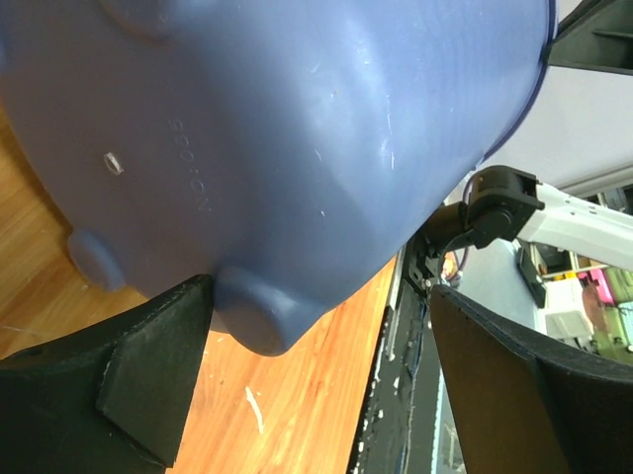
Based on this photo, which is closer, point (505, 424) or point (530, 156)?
point (505, 424)

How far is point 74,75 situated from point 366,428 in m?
0.34

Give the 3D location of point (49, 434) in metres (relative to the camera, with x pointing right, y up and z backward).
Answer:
(-0.045, -0.032, -0.062)

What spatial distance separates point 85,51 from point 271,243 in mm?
89

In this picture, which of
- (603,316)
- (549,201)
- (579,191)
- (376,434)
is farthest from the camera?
(603,316)

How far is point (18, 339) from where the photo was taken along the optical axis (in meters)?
0.19

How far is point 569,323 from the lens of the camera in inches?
129.47

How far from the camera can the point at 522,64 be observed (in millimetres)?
232

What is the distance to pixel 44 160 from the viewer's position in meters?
0.18

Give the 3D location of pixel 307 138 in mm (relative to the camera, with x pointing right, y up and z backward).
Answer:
(-4, 29, -109)

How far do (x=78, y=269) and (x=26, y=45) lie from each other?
109mm

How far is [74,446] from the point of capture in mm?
69

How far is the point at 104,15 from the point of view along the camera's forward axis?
11.4 cm

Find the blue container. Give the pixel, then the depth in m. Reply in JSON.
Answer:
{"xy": [297, 109], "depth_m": 0.107}

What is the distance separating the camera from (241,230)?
128 millimetres

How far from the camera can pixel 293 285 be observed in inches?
5.15

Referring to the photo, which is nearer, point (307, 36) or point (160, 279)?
point (307, 36)
